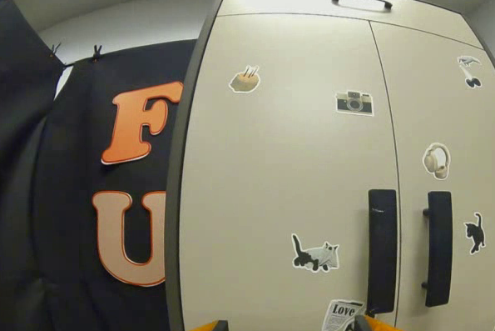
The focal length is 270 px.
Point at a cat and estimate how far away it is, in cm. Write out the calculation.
Pixel: (315, 258)
Endpoints: (296, 250), (338, 261)
Span in pixels = sqrt((338 - 296)^2 + (261 - 250)^2) = 43 px
Real span ≈ 4.9 cm
Distance from the camera = focal length * real span / span in pixels = 270 * 4.9 / 43 = 30.8 cm
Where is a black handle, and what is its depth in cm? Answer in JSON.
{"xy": [442, 237], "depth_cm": 25.9}
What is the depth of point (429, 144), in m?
0.309
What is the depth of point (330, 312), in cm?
28.1
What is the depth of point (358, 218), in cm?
29.6
